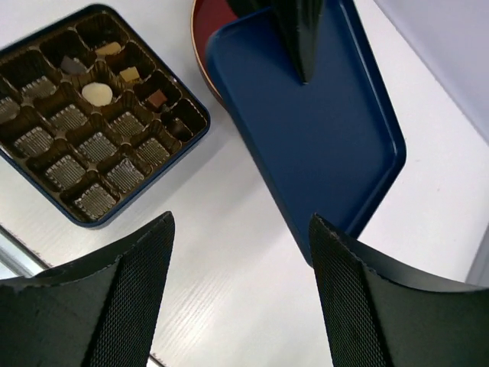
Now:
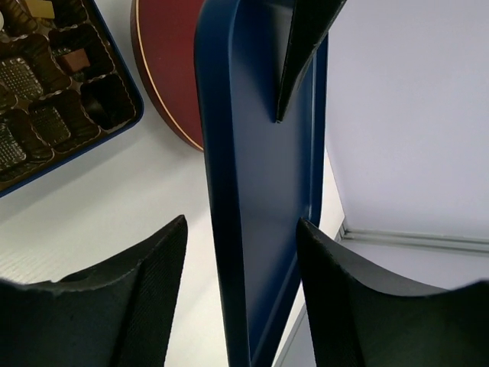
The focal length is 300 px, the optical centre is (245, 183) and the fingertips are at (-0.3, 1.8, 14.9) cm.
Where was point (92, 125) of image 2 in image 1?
[176, 141]
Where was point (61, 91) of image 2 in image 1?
[149, 123]
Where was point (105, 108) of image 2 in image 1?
[188, 128]
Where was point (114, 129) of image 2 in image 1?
[191, 139]
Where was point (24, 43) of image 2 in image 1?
[123, 100]
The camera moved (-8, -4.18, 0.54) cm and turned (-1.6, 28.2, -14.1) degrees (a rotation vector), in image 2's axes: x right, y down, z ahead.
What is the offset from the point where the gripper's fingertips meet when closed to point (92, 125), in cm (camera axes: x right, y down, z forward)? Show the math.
In image 1: (176, 141)
Lens distortion: small
Corrected for the turn = (176, 141) rotated by (1.6, -28.2, 14.1) degrees = (3, 77)
Parallax in x = 3 - 92 = -89 px
Pixels from centre = 3 - 245 = -242 px
Depth = (focal length · move right - pixels from centre · move ahead) / parallax = (300 · (-8) - (-242) · 0.54) / (-89) = (-2400 - (-130.68)) / (-89) = -2269.32 / (-89) = 25.5 cm
Right of the camera = (x - centre x) · depth / focal length = (92 - 245) · 25.5 / 300 = -13.0 cm
Down from the camera = (y - centre y) · depth / focal length = (125 - 183) · 25.5 / 300 = -4.9 cm
From the fingertips = (right, down, depth) - fingertips = (-13.0, -4.9, 25.5) - (-0.3, 1.8, 14.9) = (-12.7, -6.7, 10.6) cm
Would the fingertips close on that exact spot? no
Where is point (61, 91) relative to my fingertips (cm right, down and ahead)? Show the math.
In image 1: (149, 123)
Lens distortion: small
Corrected for the turn = (149, 123) rotated by (1.6, -28.2, 14.1) degrees = (-35, 40)
Parallax in x = -35 - 61 = -96 px
Pixels from centre = -35 - 245 = -280 px
Depth = (focal length · move right - pixels from centre · move ahead) / parallax = (300 · (-8) - (-280) · 0.54) / (-96) = (-2400 - (-151.2)) / (-96) = -2248.8 / (-96) = 23.4 cm
Right of the camera = (x - centre x) · depth / focal length = (61 - 245) · 23.4 / 300 = -14.4 cm
Down from the camera = (y - centre y) · depth / focal length = (91 - 183) · 23.4 / 300 = -7.2 cm
From the fingertips = (right, down, depth) - fingertips = (-14.4, -7.2, 23.4) - (-0.3, 1.8, 14.9) = (-14.1, -9.0, 8.5) cm
Would the fingertips close on that exact spot? no
